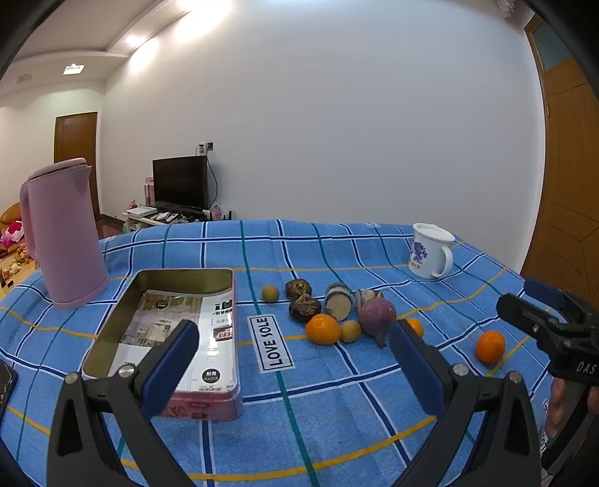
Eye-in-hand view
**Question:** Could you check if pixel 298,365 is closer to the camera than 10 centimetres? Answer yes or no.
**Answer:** no

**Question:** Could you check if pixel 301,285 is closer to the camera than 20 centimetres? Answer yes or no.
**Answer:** no

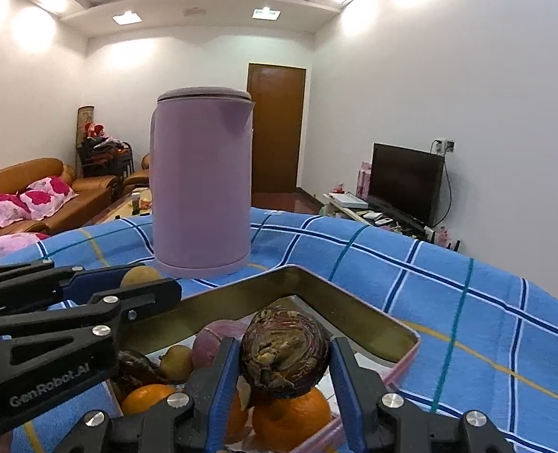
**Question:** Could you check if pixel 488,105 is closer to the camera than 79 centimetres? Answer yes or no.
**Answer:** no

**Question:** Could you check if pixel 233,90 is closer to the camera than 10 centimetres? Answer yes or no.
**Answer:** no

